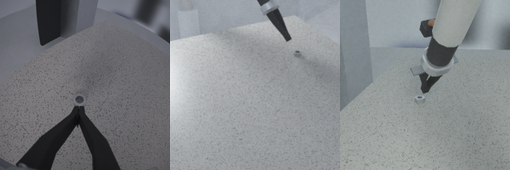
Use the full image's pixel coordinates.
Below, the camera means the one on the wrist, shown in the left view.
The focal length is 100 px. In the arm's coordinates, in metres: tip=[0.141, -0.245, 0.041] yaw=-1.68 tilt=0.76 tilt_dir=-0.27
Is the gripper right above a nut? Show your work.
Nut: pixel (80, 97)
Where the gripper would land, going straight down: (76, 118)
Offset right in the image ≈ 0.005 m
Offset up in the image ≈ 0.044 m
Image right, in the arm's axes = (cos(yaw), sin(yaw)) = (cos(-1.68), sin(-1.68)) = (-0.109, -0.994)
Image up, in the arm's axes = (-sin(yaw), cos(yaw)) = (0.994, -0.109)
Move = offset right * image right + offset up * image up = 0.005 * (-0.109, -0.994) + 0.044 * (0.994, -0.109) = (0.043, -0.010) m
New position = tip + move = (0.141, -0.245) + (0.043, -0.010) = (0.184, -0.255) m
Length of the move = sqrt(0.043^2 + (-0.010)^2) = 0.044 m
Lined up (within 0.02 m)? 0.044 >= 0.02, so no
